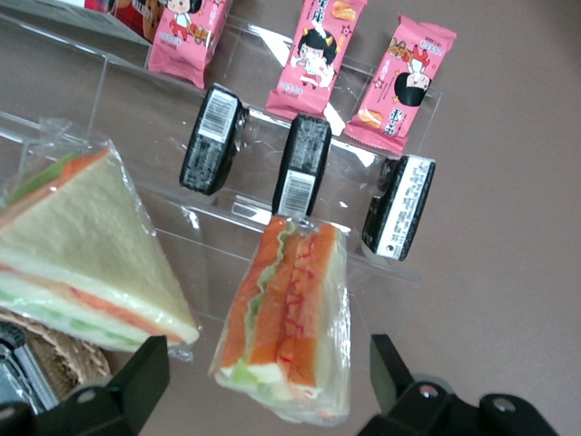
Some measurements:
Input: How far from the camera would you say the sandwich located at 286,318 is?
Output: 16.1 centimetres
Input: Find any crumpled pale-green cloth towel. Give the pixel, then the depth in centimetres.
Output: This photo doesn't show any crumpled pale-green cloth towel.
